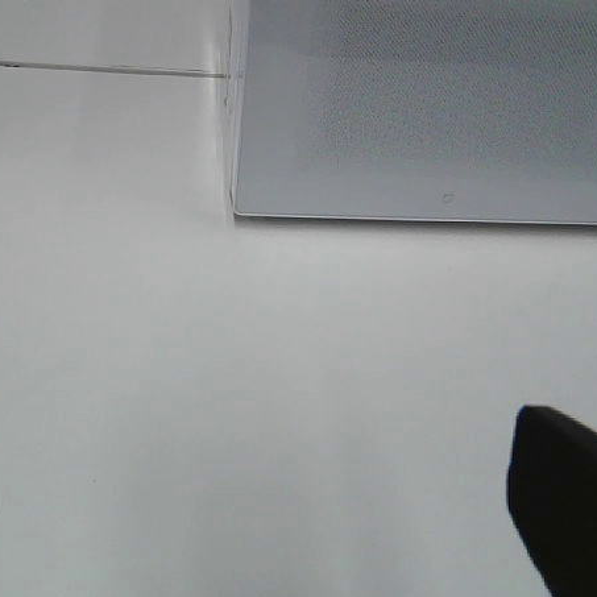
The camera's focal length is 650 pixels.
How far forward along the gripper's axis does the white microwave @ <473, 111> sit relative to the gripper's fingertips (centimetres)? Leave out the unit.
37.7

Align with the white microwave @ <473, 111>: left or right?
right

